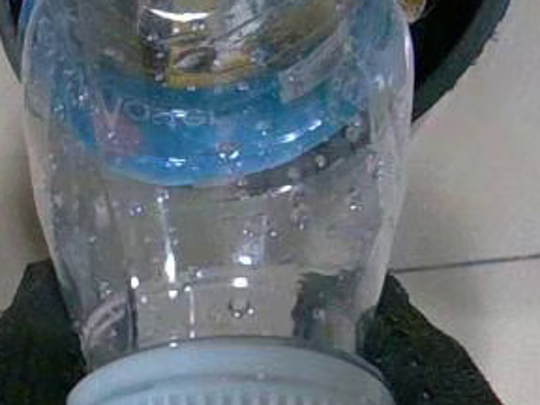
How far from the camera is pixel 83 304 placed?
7.5 centimetres

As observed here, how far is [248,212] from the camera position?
7.6 cm

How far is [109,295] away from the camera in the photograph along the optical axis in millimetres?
73

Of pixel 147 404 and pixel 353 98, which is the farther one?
pixel 353 98

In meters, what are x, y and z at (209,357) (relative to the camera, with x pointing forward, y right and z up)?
(0.062, -0.005, -0.013)

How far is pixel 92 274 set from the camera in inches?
2.97

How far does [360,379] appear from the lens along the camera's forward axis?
0.216 ft

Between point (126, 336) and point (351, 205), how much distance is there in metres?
0.028

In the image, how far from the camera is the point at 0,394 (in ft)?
0.207

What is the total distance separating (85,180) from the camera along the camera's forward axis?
8.0 cm

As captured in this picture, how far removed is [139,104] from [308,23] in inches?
0.86

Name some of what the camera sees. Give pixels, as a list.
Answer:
- clear plastic bottle (210, 113)

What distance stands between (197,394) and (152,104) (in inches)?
1.39

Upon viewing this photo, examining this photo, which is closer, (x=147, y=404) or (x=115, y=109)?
(x=147, y=404)

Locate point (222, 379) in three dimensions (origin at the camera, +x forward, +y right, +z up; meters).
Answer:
(0.061, -0.004, -0.014)

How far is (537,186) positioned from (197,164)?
20.24 inches

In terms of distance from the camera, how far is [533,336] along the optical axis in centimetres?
55.3
